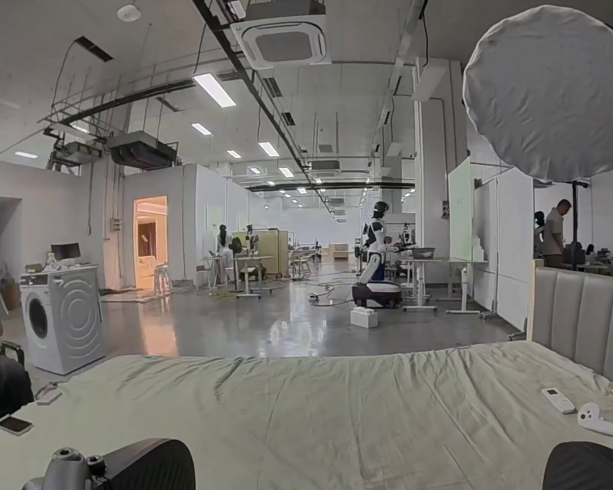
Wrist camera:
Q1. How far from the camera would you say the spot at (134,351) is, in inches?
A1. 118.0 in.

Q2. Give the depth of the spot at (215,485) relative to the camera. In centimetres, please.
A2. The camera is 48.8 cm from the spot at (215,485).

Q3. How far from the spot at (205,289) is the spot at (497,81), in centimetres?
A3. roughly 685.6 cm

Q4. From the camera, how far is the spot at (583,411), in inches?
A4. Somewhere near 19.4 in.

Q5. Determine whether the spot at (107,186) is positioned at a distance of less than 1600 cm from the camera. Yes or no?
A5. Yes.

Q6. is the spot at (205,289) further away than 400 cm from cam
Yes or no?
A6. Yes.

